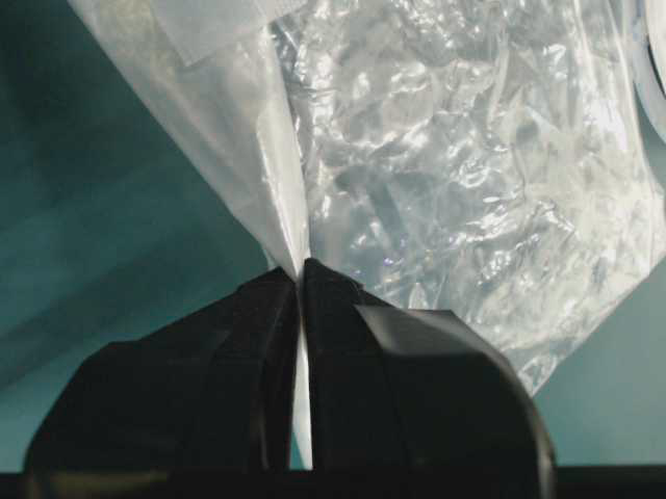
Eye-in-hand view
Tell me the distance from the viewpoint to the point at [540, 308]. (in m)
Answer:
0.219 metres
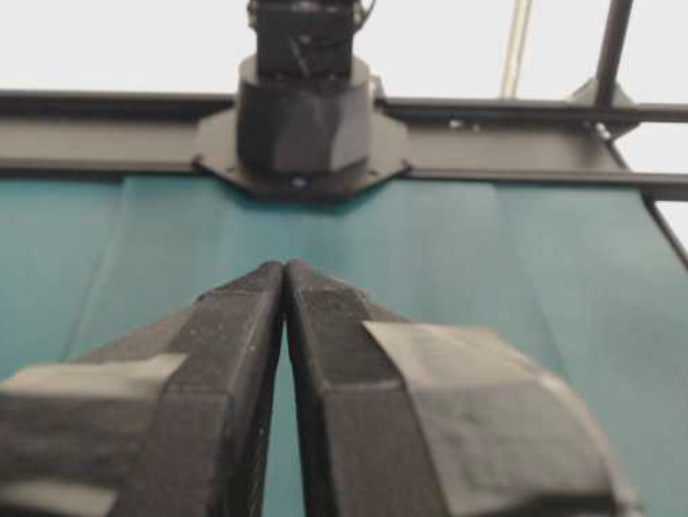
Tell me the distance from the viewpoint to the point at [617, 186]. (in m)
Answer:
0.718 metres
